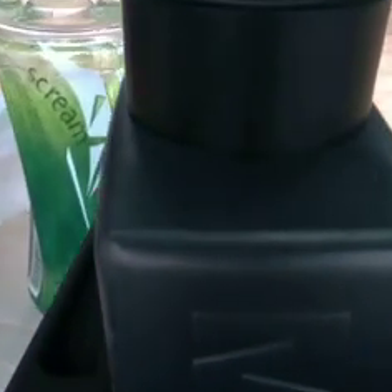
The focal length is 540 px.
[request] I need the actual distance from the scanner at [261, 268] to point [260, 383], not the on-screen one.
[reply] 1.7 cm.
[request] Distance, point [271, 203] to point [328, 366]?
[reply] 2.1 cm.
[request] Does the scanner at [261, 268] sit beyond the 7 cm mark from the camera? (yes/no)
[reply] No.
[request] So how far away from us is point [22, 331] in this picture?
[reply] 27.7 cm.
